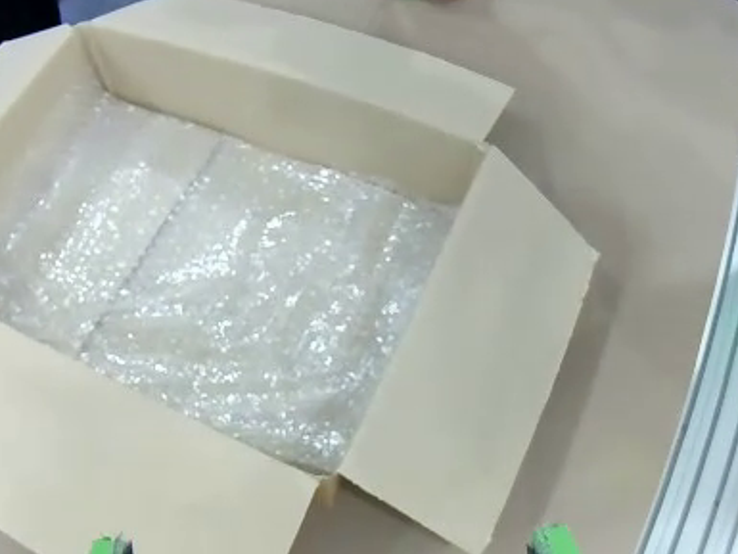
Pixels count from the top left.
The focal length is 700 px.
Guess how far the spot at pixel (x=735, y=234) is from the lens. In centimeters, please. 76.1 cm
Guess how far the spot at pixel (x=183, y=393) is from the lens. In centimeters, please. 47.0 cm
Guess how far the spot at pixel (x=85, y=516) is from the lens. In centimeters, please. 38.4 cm
